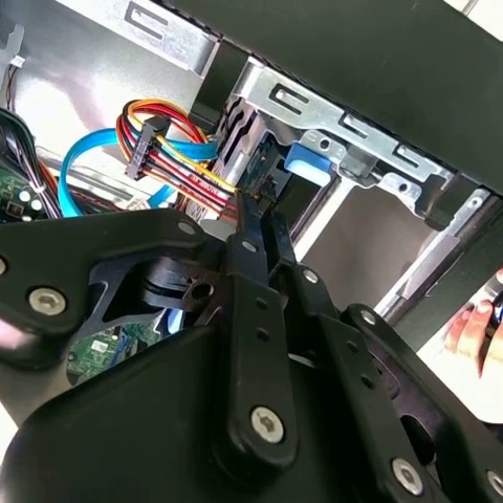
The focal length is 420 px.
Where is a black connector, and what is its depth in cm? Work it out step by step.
Position in the image: (156, 126)
Edges: (130, 177), (160, 118)
Size in the image = √((160 - 130)² + (177 - 118)²) = 66 px
Actual size ≈ 2.4 cm
Distance from the camera = focal length × actual size / size in the image = 420 × 2.4 / 66 = 15.3 cm
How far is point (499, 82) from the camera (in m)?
0.123
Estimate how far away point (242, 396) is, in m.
0.066
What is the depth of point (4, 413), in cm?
6.2
